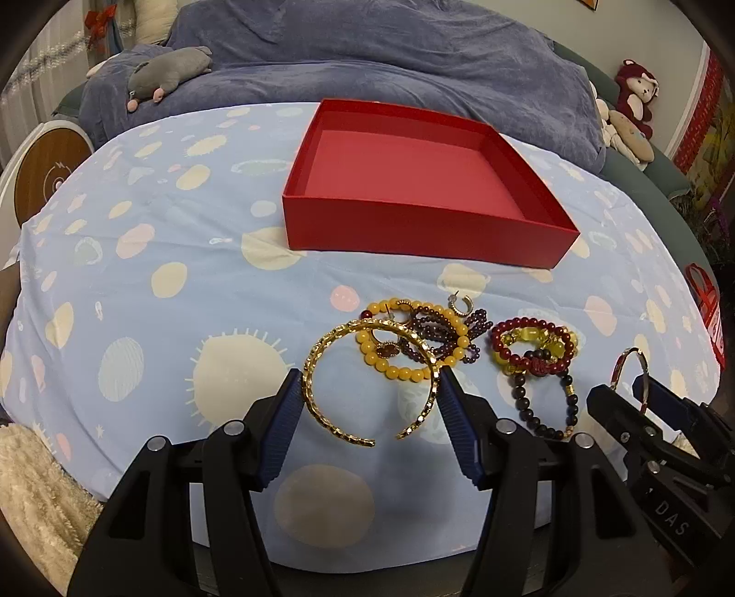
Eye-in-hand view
Q1. Does the camera see the box seen at [426, 183] from a shorter distance than the spot at [189, 340]? (Y/N)
A1. N.

Q2. Calculate the distance from the cloth seen at [137, 285] to the box seen at [426, 183]. I need it in centimeters. Round it.
A2. Around 29 cm.

Q3. Work out whether the spot at [159, 151] or the spot at [584, 353] is the more distant one.
A3. The spot at [159, 151].

Q4. Could you work out the distance between the cuff seen at [367, 381] and the spot at [584, 353], in centimeters? Round it.
A4. Around 18 cm.

Q5. Give me the depth of the cuff seen at [367, 381]. I need it in centimeters. Round it.
A5. Around 16 cm.

Q6. how far the spot at [131, 234] from the spot at [397, 98]
I need it in centimeters. Round it.
A6. Around 85 cm.

